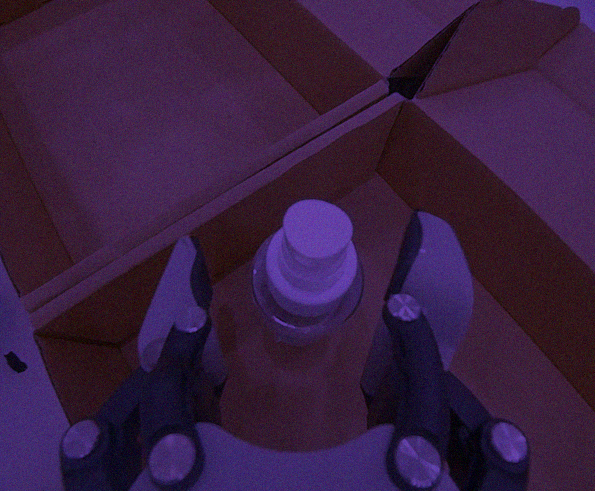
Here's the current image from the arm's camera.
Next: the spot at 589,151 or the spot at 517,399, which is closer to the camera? spot at 517,399
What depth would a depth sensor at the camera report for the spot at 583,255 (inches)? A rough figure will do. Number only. 6
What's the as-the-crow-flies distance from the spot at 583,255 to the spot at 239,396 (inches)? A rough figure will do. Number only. 8
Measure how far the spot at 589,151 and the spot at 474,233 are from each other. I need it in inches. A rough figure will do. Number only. 5
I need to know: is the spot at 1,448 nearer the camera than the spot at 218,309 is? Yes.
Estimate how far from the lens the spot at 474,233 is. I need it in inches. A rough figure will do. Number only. 8
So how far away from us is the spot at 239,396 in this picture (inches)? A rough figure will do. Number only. 7
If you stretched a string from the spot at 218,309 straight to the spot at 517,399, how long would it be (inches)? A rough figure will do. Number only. 7
